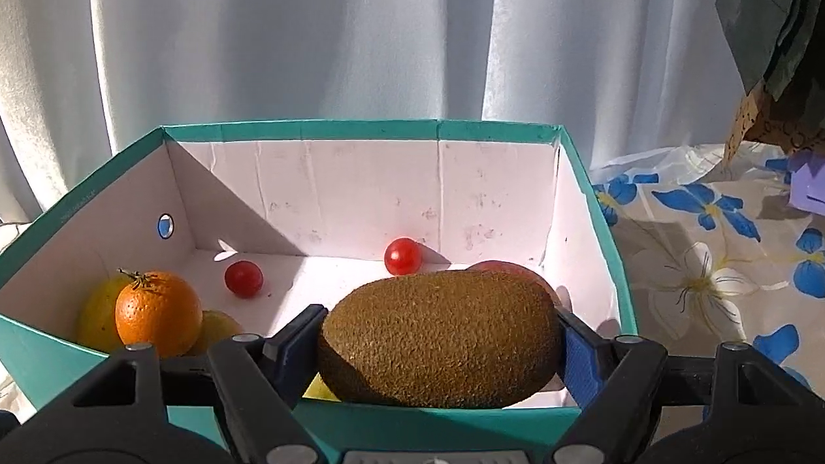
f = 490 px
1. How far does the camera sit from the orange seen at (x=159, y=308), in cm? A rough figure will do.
18 centimeters
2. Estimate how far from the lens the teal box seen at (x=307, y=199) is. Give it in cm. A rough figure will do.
33 centimeters
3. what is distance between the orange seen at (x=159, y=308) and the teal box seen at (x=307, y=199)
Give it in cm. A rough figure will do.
16 centimeters
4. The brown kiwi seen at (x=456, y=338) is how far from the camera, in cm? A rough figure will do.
11 centimeters
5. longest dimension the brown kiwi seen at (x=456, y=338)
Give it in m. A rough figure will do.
0.06 meters
